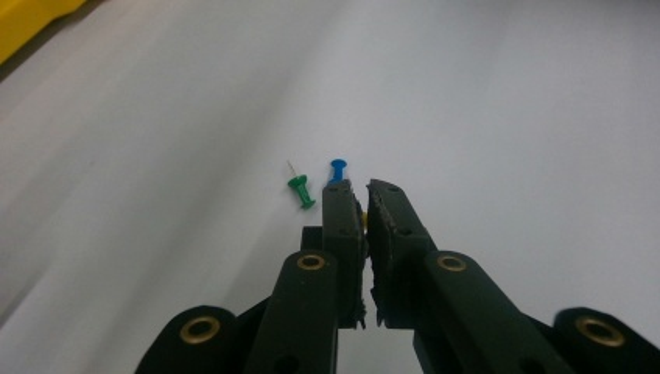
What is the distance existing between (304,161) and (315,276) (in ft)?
0.309

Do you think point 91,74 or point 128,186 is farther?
point 91,74

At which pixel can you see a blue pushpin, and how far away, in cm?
[337, 169], 15.1 cm

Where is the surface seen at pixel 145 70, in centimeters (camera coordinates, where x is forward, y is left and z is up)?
(17.0, 9.3, 5.9)

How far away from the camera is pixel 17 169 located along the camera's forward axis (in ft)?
0.473

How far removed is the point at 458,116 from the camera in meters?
0.174

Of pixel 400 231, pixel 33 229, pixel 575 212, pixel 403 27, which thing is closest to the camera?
pixel 400 231

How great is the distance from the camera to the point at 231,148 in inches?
6.15

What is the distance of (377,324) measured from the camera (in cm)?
12.9

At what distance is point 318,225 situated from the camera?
145mm

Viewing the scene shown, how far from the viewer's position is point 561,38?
0.666 feet

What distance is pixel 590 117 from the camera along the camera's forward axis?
18.0 centimetres

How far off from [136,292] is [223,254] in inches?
1.36

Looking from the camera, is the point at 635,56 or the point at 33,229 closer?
the point at 33,229

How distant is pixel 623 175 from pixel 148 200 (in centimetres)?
22.5

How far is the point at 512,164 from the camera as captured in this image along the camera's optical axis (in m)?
0.165

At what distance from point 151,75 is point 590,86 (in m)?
0.238

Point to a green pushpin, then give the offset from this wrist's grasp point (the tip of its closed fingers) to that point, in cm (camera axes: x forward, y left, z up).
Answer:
[301, 192], offset (3.2, 2.2, 0.5)

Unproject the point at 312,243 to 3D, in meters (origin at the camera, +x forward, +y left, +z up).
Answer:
(0.089, 0.005, -0.015)
